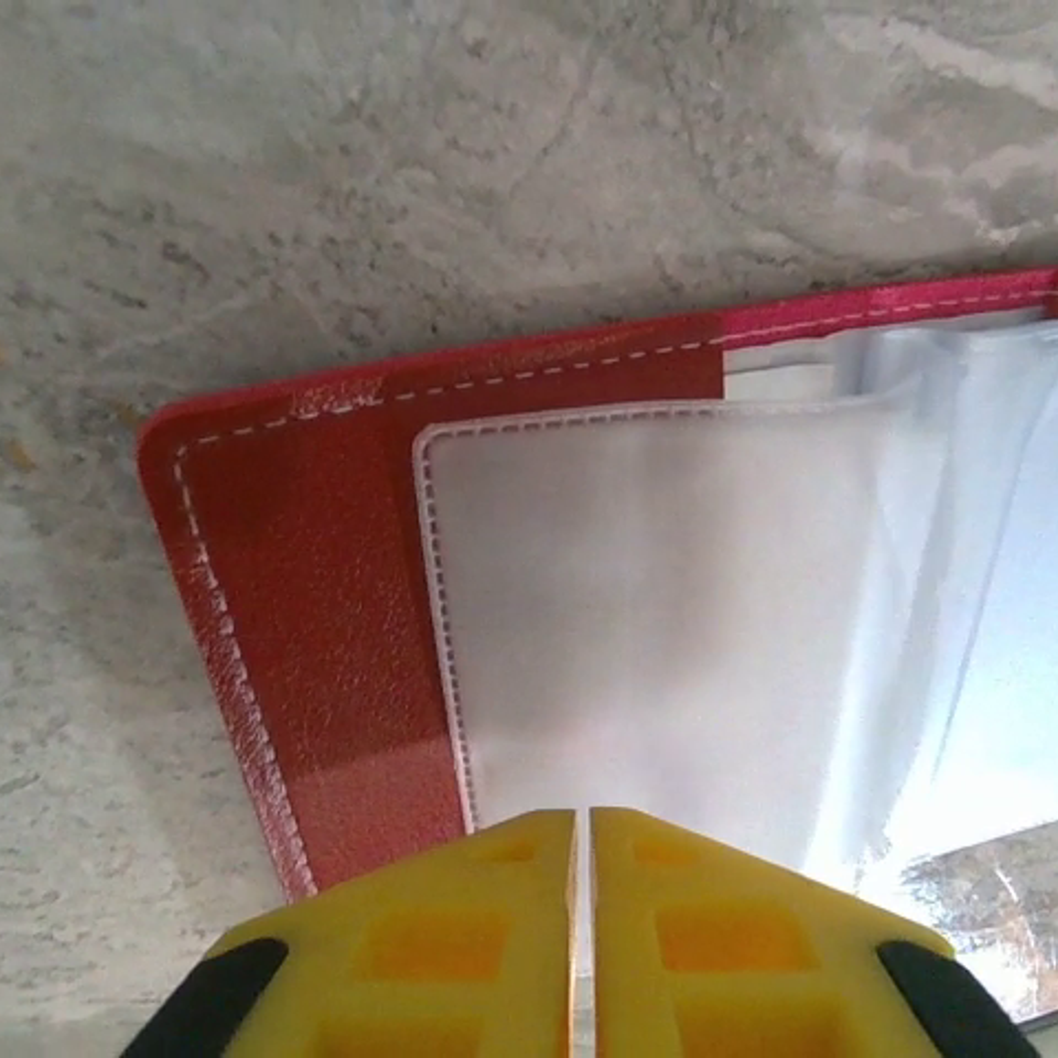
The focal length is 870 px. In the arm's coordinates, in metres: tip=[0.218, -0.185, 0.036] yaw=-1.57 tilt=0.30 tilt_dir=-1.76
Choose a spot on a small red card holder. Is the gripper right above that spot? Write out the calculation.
Small red card holder: at (278, 486)
Going straight down, the gripper lands at: (533, 726)
Offset right in the picture ≈ -0.026 m
Offset up in the picture ≈ 0.038 m
Picture right, in the arm's axes = (cos(yaw), sin(yaw)) = (cos(-1.57), sin(-1.57)) = (0.001, -1.000)
Picture up, in the arm's axes = (-sin(yaw), cos(yaw)) = (1.000, 0.001)
Move = offset right × picture right + offset up × picture up = -0.026 × (0.001, -1.000) + 0.038 × (1.000, 0.001) = (0.038, 0.026) m
New position = tip + move = (0.218, -0.185) + (0.038, 0.026) = (0.256, -0.159) m
Distance to move = √(0.038² + 0.026²) = 0.046 m
Lined up (within 0.02 m)? 0.046 ≥ 0.02, so no
